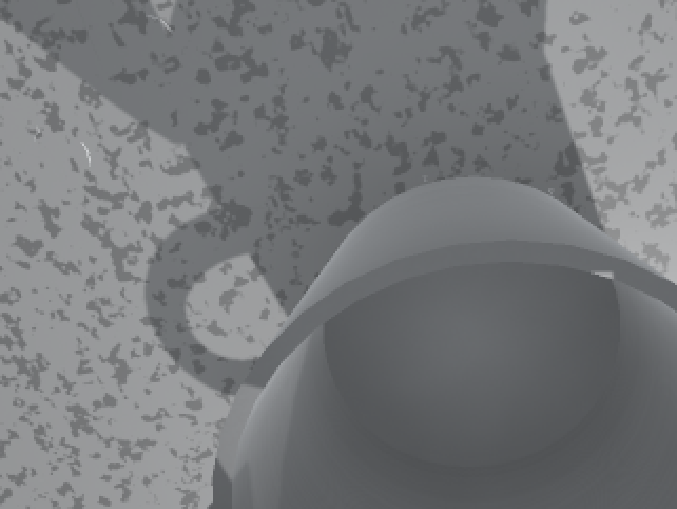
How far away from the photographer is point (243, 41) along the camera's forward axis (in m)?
0.15

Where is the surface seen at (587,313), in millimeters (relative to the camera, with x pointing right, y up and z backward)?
(70, -17, -148)

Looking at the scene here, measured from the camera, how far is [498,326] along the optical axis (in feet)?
0.50

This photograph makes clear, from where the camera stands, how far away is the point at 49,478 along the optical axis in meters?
0.20

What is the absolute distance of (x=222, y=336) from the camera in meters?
0.17

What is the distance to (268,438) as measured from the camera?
11.0 centimetres

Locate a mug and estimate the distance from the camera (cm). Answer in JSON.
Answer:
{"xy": [496, 450], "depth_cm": 16.3}

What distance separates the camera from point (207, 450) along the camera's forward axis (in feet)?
0.60

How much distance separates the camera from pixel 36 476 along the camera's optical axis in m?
0.20

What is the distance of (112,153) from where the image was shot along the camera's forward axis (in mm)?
165
